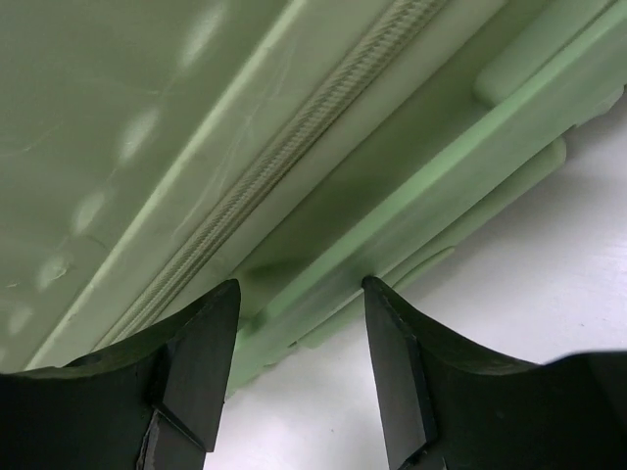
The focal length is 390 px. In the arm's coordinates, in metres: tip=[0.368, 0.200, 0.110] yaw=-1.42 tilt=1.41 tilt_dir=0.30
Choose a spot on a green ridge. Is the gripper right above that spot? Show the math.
Green ridge: pixel (452, 211)
Spot straight below the gripper: (302, 290)
Gap right in the image ≈ 0.055 m
Gap up in the image ≈ 0.022 m
Image right, in the arm's axes = (cos(yaw), sin(yaw)) = (cos(-1.42), sin(-1.42)) = (0.150, -0.989)
Image up, in the arm's axes = (-sin(yaw), cos(yaw)) = (0.989, 0.150)
Move = gap right * image right + gap up * image up = 0.055 * (0.150, -0.989) + 0.022 * (0.989, 0.150) = (0.030, -0.051) m
Goal = tip + move = (0.368, 0.200) + (0.030, -0.051) = (0.398, 0.149) m
Length of the move = sqrt(0.030^2 + (-0.051)^2) = 0.059 m
Lined up (within 0.02 m)? 0.059 >= 0.02, so no
